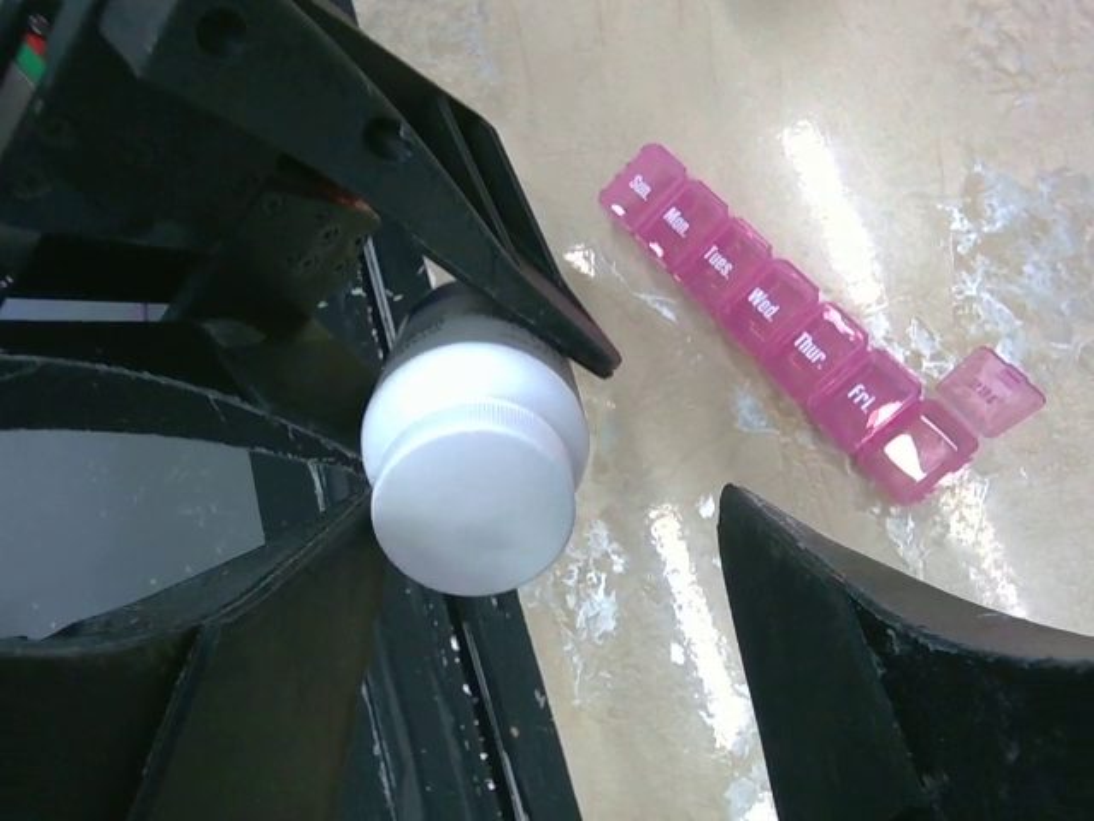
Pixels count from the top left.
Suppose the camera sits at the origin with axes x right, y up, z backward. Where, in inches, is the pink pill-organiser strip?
(4.0, 1.6, -11.3)
